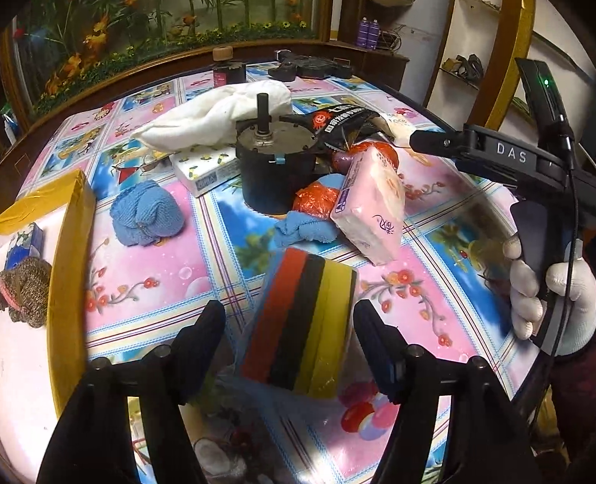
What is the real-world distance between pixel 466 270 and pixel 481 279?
19 millimetres

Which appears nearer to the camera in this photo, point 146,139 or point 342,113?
point 146,139

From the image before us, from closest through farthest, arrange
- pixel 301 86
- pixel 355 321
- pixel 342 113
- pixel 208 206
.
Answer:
1. pixel 355 321
2. pixel 208 206
3. pixel 342 113
4. pixel 301 86

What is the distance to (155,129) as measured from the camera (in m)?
0.14

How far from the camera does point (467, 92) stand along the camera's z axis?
84.0 cm

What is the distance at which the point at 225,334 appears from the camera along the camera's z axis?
12.9 cm

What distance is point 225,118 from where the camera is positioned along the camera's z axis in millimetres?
150

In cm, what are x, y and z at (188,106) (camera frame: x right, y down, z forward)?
(-8.2, -10.3, 14.4)

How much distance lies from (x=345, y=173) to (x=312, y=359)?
155mm

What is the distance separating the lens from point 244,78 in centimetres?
32.5

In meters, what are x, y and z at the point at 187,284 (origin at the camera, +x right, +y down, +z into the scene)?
(-0.074, 0.029, 0.145)

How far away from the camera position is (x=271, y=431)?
0.10 meters

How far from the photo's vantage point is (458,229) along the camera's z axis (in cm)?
19.4

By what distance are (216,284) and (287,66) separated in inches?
17.79

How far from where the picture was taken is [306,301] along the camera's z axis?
0.12 meters

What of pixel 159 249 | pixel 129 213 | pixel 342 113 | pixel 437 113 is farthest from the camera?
pixel 437 113

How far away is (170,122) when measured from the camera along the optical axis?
0.465 feet

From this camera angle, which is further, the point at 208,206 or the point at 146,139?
the point at 208,206

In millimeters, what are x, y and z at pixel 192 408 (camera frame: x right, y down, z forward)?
(-59, 95, 100)

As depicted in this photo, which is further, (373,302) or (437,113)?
(437,113)

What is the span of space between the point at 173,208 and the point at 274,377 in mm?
123

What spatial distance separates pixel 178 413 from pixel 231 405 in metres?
0.07

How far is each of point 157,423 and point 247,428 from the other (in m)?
0.08
